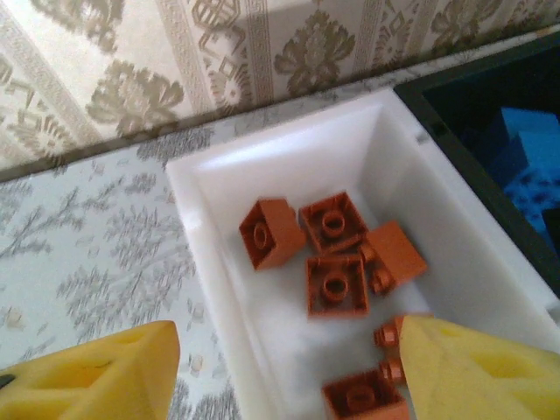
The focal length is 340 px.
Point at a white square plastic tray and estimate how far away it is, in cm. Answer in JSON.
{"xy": [364, 146], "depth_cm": 19.2}
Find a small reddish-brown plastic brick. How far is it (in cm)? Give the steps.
Position in the image: (273, 235)
Endpoints: (256, 202), (284, 262)
Apparent size = √((284 - 256)² + (262 - 202)²) = 66 px
Real size ≈ 3.8 cm
Depth = focal length · real size / apparent size = 340 · 3.8 / 66 = 19.6 cm
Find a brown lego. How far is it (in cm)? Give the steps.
Position in the image: (337, 289)
Endpoints: (336, 256), (338, 317)
Apparent size = √((338 - 336)² + (317 - 256)²) = 61 px
Real size ≈ 3.2 cm
Depth = focal length · real size / apparent size = 340 · 3.2 / 61 = 17.8 cm
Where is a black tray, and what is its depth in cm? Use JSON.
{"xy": [453, 100], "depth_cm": 19.0}
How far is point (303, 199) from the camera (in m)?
0.210
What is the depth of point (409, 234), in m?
0.190
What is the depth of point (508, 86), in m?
0.198
